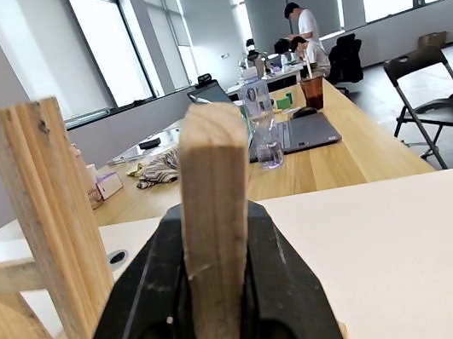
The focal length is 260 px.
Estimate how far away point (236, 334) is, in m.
0.069
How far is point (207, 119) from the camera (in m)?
0.062
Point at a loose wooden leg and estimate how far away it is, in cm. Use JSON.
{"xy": [213, 241], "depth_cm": 5.8}
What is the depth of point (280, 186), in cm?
52.7
